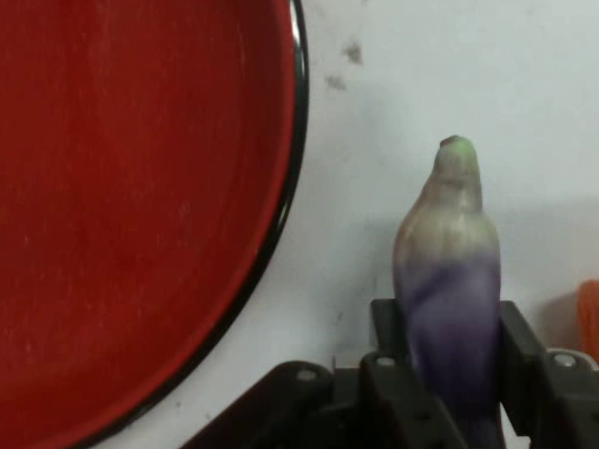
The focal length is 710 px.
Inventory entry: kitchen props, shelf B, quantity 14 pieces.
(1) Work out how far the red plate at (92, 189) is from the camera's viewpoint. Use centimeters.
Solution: 25.4 cm
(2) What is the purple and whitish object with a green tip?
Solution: It looks like an eggplant, possibly a toy one.
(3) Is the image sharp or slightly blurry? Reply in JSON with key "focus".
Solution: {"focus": "slightly blurry"}
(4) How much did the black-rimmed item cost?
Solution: Can't tell from the photo.
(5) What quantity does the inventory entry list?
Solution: The entry lists a quantity of 14 pieces.
